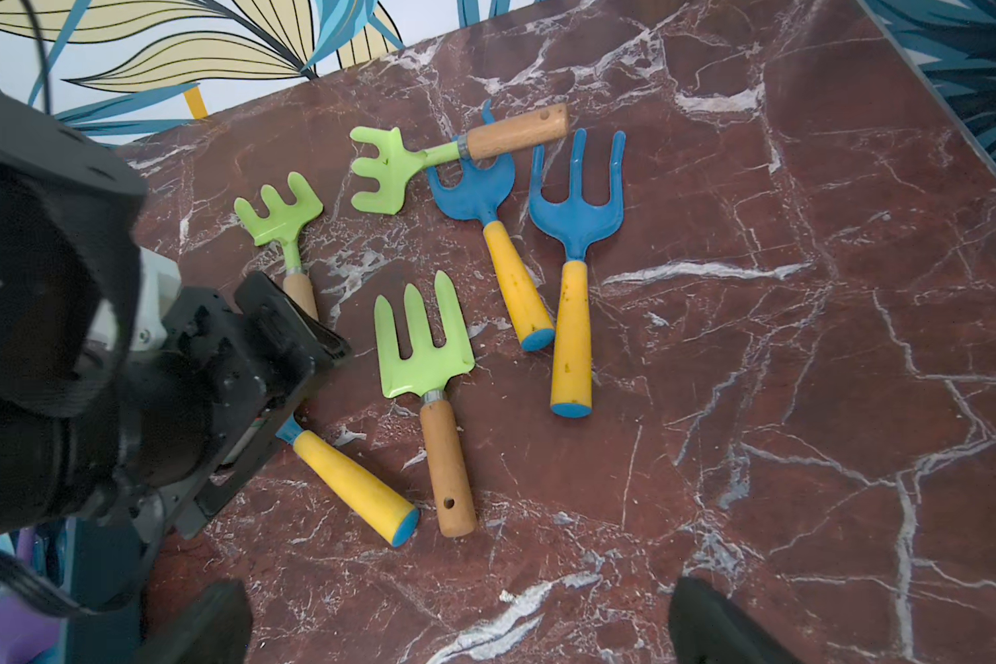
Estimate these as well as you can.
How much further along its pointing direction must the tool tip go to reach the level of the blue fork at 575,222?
0.279 meters

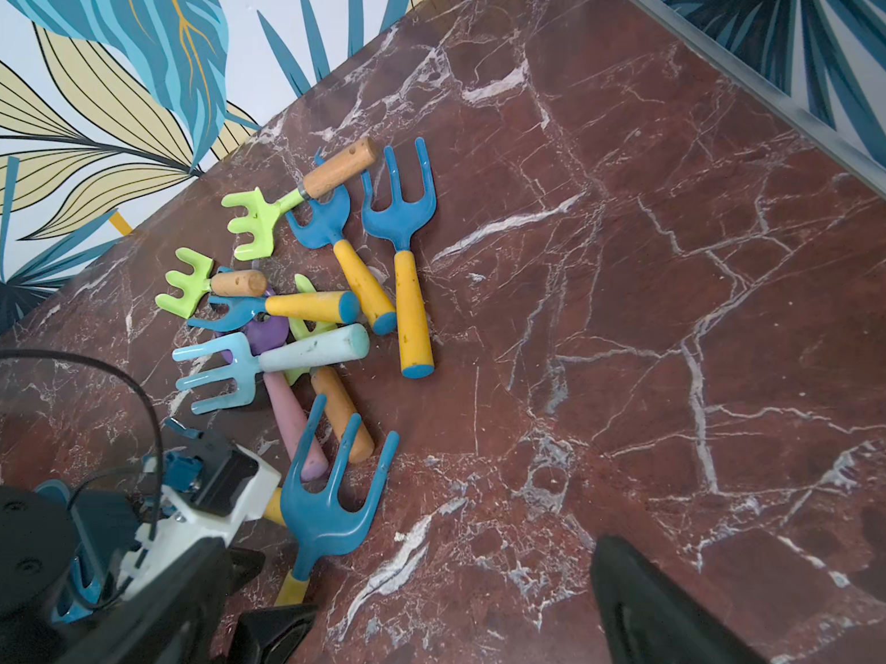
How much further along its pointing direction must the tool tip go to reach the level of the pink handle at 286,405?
0.205 meters

